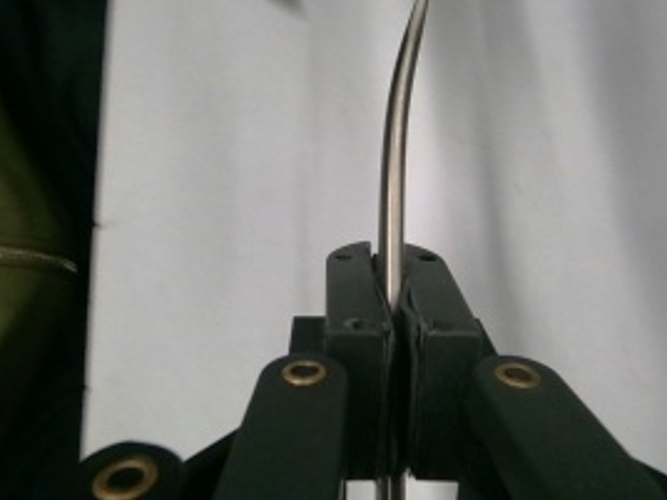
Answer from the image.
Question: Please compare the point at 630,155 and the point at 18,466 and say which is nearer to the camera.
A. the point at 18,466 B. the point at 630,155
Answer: B

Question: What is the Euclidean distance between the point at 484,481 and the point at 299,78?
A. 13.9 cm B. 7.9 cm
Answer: A

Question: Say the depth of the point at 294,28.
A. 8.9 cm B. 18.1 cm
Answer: B

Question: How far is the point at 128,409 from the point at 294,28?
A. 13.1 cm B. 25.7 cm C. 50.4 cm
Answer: A

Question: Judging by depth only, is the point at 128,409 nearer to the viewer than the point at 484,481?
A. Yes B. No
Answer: B

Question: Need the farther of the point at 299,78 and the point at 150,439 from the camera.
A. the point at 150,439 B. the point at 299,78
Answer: B

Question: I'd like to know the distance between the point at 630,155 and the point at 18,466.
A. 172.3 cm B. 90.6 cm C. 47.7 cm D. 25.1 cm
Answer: D

